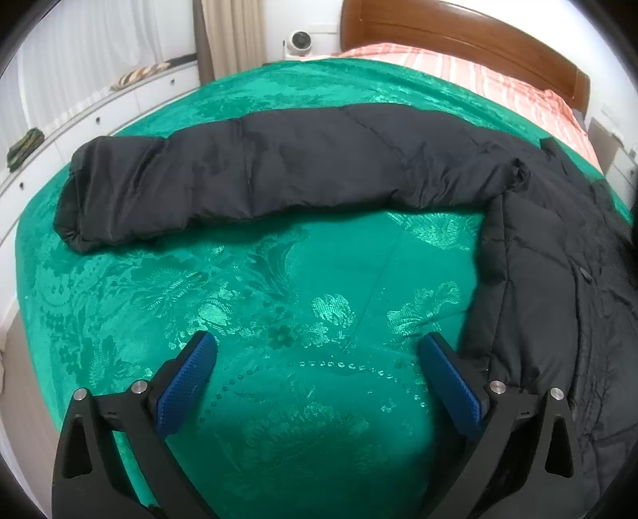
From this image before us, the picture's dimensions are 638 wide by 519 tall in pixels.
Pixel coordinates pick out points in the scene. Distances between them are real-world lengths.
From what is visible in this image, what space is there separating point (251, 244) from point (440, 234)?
11.7 cm

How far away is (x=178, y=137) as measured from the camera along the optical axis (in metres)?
0.180

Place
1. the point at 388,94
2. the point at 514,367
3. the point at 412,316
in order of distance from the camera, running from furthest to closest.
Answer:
the point at 388,94, the point at 412,316, the point at 514,367

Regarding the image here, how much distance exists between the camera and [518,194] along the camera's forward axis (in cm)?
13.4

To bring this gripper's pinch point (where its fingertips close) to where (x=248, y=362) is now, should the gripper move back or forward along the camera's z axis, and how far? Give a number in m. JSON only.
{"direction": "back", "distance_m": 0.031}

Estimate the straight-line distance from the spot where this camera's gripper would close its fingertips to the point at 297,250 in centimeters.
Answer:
4.4

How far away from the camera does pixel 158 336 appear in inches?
4.05

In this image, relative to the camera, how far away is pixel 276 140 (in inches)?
6.61

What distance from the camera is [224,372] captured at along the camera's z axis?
0.096 m

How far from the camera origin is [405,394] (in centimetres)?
8.8

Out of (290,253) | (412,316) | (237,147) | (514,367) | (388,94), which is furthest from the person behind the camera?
(388,94)

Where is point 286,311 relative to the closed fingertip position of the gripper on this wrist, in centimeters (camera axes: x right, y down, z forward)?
(-1.4, -1.2, -1.6)

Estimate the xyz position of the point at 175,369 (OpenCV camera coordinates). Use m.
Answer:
(-0.051, 0.038, 0.073)

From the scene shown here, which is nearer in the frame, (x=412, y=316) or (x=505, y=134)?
(x=412, y=316)

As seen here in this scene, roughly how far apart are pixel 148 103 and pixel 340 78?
1.717 meters

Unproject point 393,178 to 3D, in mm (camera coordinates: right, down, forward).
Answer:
(50, -55, 143)

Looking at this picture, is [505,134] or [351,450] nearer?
[351,450]

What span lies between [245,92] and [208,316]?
49.3cm

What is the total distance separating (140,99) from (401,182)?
6.712 feet

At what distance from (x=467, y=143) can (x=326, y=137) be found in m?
0.134

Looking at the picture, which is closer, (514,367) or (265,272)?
(514,367)

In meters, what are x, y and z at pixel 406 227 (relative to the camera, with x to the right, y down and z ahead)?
(0.055, -0.023, 0.141)

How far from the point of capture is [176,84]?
134.0 centimetres

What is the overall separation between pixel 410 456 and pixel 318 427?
0.133 ft

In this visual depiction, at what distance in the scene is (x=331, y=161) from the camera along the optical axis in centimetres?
15.1

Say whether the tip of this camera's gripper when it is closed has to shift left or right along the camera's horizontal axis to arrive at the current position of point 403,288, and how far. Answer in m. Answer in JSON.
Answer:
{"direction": "right", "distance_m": 0.044}

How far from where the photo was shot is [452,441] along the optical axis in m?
0.072
